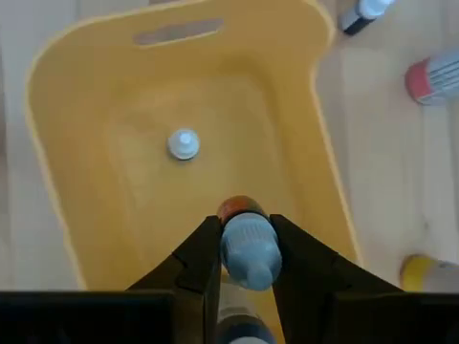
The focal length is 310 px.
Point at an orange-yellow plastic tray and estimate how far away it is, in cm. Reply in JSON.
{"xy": [121, 89], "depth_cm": 19.2}
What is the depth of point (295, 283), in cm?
7.4
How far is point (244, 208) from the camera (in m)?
0.100
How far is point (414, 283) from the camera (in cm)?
22.6
